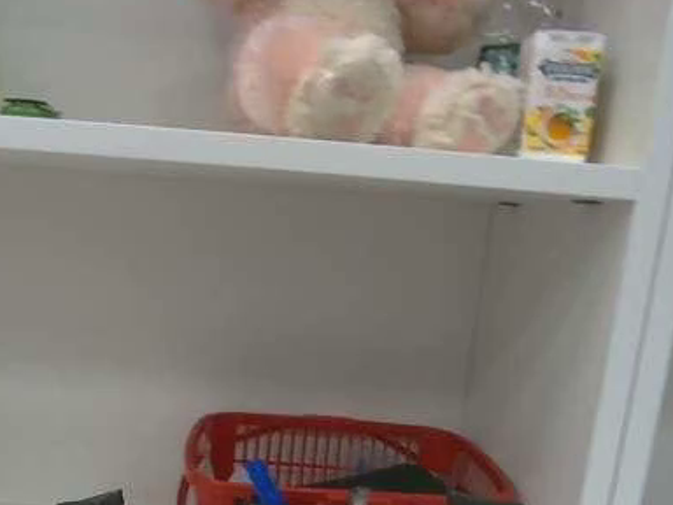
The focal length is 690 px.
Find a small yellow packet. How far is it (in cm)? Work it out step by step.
Pixel: (563, 60)
Edges: (527, 92), (596, 97)
Apparent size = √((596 − 527)² + (97 − 92)²) = 69 px
Physical size ≈ 4.2 cm
Distance from the camera = focal length × physical size / apparent size = 690 × 4.2 / 69 = 42.0 cm
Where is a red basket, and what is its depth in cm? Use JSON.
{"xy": [305, 451], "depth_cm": 65.3}
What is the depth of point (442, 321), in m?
0.642
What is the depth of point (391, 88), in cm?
38.6
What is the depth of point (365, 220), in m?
0.623
